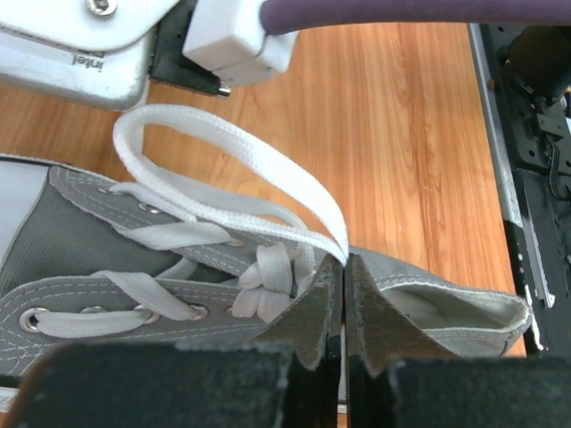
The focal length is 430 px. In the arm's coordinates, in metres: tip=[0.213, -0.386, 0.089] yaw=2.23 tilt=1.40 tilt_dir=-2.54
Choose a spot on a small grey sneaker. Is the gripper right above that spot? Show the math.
Small grey sneaker: at (69, 256)
Spot straight below the gripper: (288, 318)
Error right in the image: about -0.089 m
Error up in the image: about -0.001 m
Image right, in the arm's axes = (cos(yaw), sin(yaw)) = (cos(2.23), sin(2.23)) = (-0.612, 0.790)
Image up, in the arm's axes = (-sin(yaw), cos(yaw)) = (-0.790, -0.612)
Move = error right * image right + error up * image up = -0.089 * (-0.612, 0.790) + (-0.001) * (-0.790, -0.612) = (0.055, -0.070) m
Goal = tip + move = (0.213, -0.386) + (0.055, -0.070) = (0.268, -0.456) m
Distance to move = sqrt(0.055^2 + (-0.070)^2) = 0.089 m
Lined up (within 0.02 m)? 0.089 >= 0.02, so no
